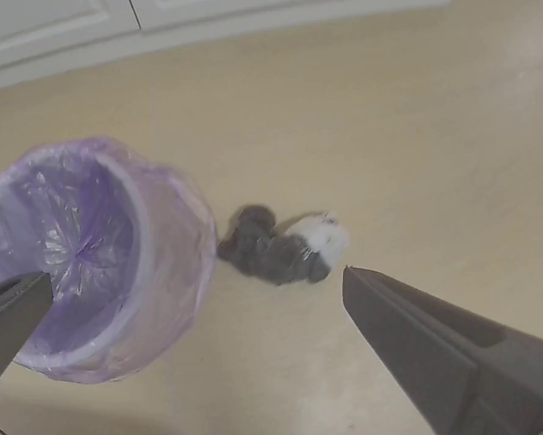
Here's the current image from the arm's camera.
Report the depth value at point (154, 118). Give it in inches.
about 22.9 inches
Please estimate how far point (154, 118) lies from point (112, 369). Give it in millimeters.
about 466 millimeters
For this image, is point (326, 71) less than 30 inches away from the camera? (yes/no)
yes
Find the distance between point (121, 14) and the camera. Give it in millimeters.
about 488 millimeters
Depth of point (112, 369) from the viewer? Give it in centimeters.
about 28.1 centimeters
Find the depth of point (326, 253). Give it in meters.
about 0.457 meters
